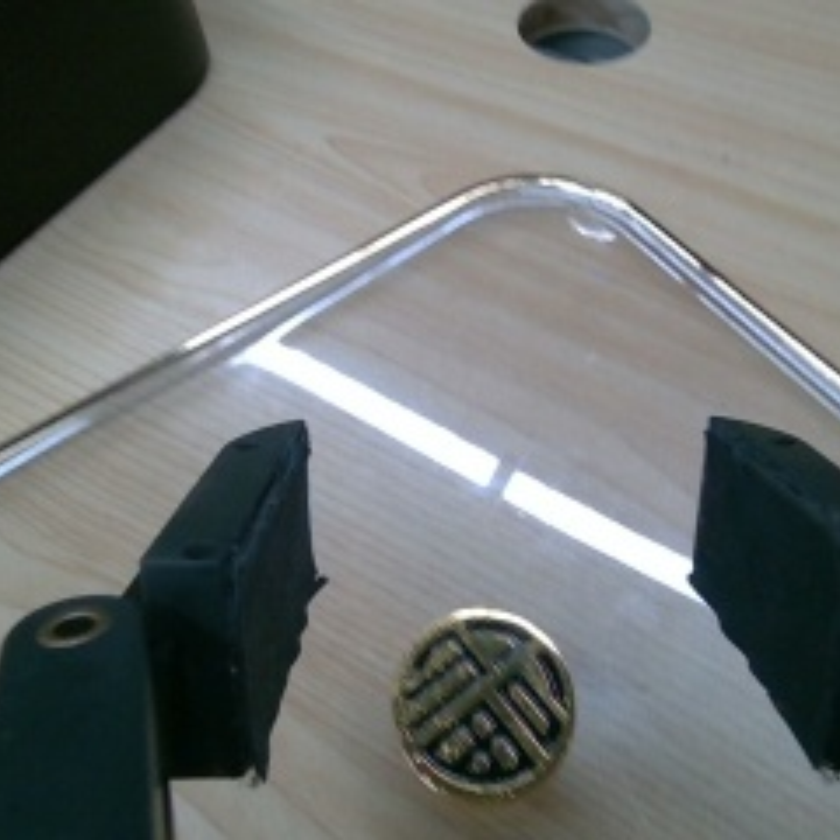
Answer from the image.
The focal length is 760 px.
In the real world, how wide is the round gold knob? ~3.2 cm.
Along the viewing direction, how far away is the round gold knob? ~13.8 cm.
